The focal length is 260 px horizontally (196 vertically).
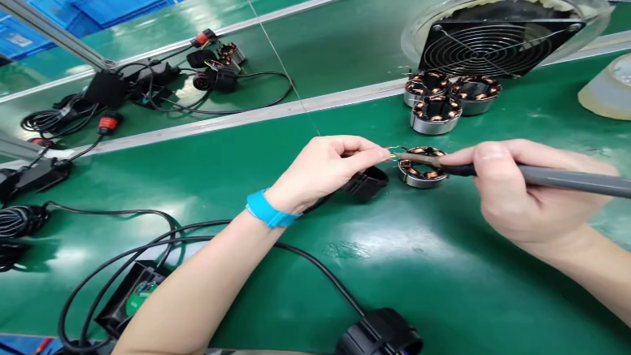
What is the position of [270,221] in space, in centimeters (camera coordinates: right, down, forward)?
(-4.3, 5.3, 24.5)

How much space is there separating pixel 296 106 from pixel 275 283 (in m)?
0.345

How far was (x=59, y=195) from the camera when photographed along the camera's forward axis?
0.491 m

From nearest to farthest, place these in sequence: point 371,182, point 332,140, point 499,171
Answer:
point 499,171 → point 332,140 → point 371,182

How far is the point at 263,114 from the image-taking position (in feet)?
1.454

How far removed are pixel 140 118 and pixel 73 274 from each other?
41.4 cm

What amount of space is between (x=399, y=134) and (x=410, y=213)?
14.1cm

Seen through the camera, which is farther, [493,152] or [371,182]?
[371,182]

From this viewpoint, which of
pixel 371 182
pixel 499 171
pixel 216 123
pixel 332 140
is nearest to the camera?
pixel 499 171

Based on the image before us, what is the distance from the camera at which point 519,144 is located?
17.2cm

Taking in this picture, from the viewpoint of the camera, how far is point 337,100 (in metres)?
0.413

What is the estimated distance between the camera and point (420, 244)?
0.993 ft

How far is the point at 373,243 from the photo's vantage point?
0.312m

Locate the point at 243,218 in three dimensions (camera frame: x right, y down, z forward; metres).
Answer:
(-0.071, 0.052, 0.252)

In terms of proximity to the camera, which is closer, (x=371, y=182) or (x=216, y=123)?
(x=371, y=182)

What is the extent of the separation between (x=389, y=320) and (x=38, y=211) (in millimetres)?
635

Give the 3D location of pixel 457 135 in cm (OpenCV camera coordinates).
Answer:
(18.4, -7.4, 34.9)

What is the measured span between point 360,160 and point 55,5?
1836 mm

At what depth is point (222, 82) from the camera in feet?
1.497

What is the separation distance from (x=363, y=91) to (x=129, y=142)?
49.3cm

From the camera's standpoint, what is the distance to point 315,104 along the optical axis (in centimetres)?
41.9

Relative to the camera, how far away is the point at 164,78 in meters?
0.556

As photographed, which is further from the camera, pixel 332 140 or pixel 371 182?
pixel 371 182
